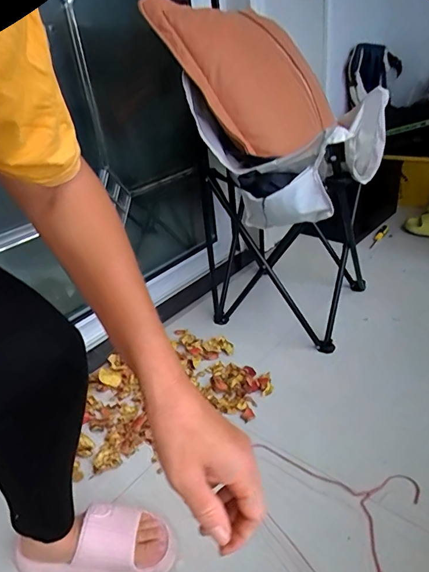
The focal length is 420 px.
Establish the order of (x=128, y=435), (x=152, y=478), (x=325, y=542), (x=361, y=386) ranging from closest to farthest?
(x=325, y=542)
(x=152, y=478)
(x=128, y=435)
(x=361, y=386)

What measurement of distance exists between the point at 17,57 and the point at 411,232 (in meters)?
1.709

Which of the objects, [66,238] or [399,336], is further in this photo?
[399,336]

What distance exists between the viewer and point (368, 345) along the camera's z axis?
3.940 feet

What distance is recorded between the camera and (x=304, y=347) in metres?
1.270

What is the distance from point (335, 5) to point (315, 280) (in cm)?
91.8

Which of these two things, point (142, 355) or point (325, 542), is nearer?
point (142, 355)

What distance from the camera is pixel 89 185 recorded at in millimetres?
379

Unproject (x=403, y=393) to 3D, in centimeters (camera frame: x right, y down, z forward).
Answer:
(48.3, 27.4, 108.0)

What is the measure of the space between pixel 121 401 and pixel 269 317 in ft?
2.038

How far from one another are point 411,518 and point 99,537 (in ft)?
1.722

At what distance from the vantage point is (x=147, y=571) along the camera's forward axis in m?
0.646

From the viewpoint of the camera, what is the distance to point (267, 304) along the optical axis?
1.458 m

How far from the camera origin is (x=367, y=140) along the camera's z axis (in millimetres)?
1086

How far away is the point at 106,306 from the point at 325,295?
1.160m

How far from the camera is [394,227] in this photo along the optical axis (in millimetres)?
1790

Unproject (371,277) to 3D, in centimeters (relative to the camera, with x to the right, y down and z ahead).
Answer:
(50.7, -2.7, 136.9)

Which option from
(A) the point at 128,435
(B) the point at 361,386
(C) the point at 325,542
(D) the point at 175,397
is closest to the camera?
(D) the point at 175,397

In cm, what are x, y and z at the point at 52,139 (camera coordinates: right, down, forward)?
(-12.3, -11.1, 31.8)

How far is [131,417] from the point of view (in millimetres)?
963

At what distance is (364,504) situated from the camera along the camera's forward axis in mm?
730

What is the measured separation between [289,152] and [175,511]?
71.2 cm
